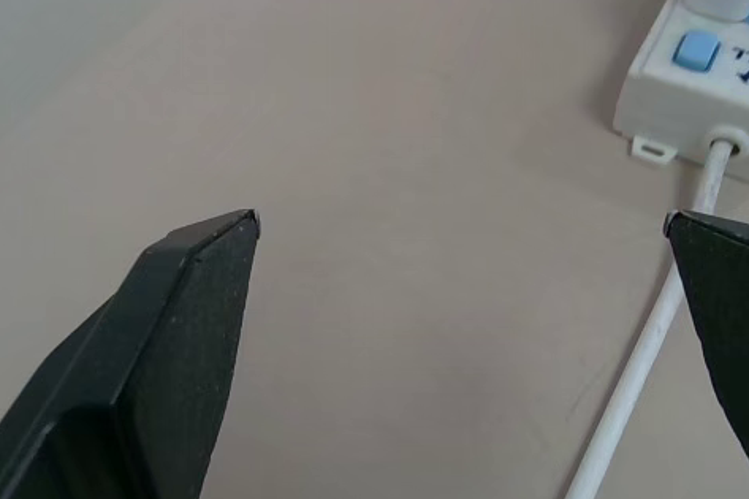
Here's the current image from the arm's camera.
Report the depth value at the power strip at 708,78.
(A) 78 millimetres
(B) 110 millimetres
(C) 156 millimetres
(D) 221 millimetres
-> D
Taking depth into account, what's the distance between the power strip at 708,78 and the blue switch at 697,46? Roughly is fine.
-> 13 millimetres
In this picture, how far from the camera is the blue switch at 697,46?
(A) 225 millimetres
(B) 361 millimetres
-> A
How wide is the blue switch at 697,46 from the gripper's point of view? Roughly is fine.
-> 13 millimetres
